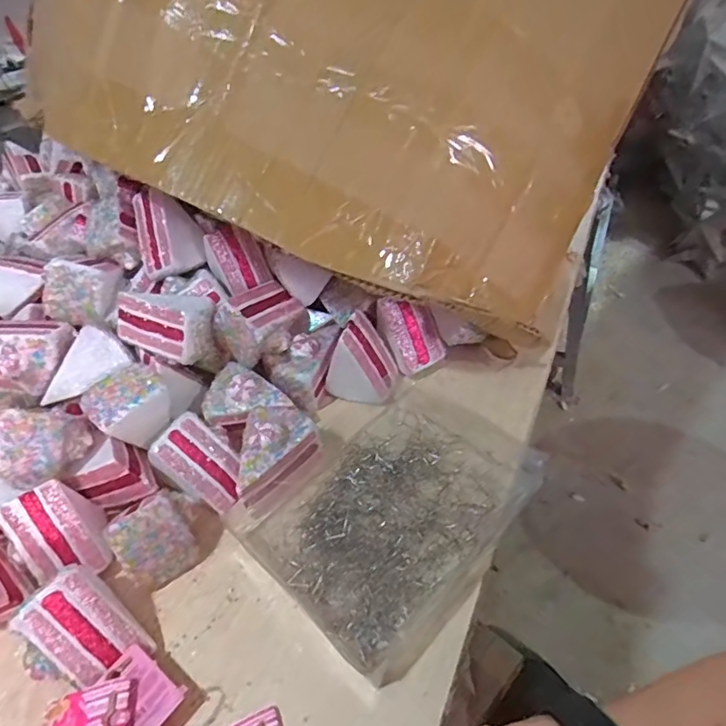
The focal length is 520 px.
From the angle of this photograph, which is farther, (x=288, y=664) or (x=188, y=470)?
(x=188, y=470)

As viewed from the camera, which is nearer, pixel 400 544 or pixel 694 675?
pixel 694 675

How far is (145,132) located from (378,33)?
0.225 meters

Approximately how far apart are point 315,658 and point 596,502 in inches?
51.23

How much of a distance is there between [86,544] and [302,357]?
0.253 m

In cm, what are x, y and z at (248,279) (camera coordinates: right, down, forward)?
(-12.5, -9.2, 57.1)

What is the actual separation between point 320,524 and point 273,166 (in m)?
0.310

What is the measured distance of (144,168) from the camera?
1.540 feet

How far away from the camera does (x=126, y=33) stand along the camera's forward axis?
1.612 ft

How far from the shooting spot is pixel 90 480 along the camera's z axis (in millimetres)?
453

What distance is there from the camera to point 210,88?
46.6 centimetres

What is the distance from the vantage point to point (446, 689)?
34.5 cm

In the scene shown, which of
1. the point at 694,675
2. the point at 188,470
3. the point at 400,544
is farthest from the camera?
the point at 188,470

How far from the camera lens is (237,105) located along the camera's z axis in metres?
0.460

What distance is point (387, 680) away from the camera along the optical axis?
357 mm

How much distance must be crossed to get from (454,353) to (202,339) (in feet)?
0.901

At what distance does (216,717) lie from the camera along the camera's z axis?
356 mm

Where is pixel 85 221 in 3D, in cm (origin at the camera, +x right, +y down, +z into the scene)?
(-32.1, -16.4, 60.3)

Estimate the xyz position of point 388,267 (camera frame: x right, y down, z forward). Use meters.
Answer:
(0.021, -0.079, 0.432)

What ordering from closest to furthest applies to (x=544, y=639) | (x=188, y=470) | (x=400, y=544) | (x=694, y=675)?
(x=694, y=675) < (x=400, y=544) < (x=188, y=470) < (x=544, y=639)

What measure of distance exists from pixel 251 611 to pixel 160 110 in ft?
1.443

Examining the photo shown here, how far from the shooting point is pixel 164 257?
0.544 metres

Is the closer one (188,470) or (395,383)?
(188,470)
